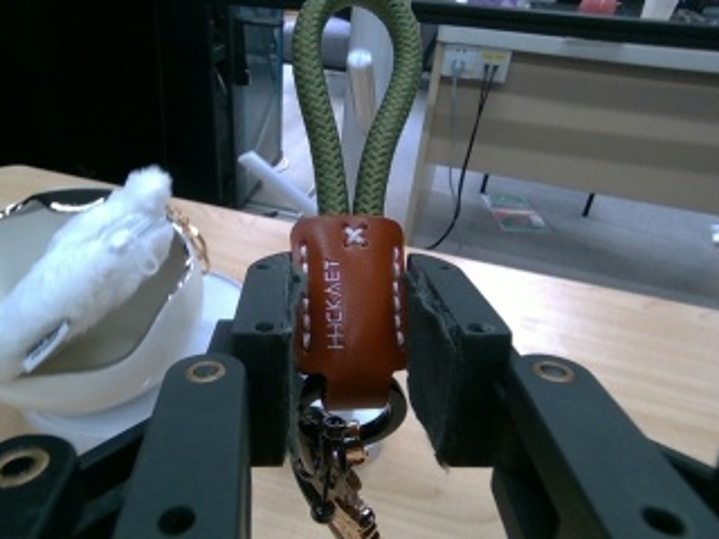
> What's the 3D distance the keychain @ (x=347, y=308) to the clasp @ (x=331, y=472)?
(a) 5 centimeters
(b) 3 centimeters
b
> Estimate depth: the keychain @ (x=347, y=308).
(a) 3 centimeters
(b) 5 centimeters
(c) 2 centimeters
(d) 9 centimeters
d
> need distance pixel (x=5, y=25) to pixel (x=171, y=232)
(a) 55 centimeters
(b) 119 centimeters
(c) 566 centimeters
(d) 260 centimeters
b
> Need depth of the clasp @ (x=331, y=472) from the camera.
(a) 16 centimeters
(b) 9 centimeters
b
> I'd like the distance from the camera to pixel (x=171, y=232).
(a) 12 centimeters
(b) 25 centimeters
b
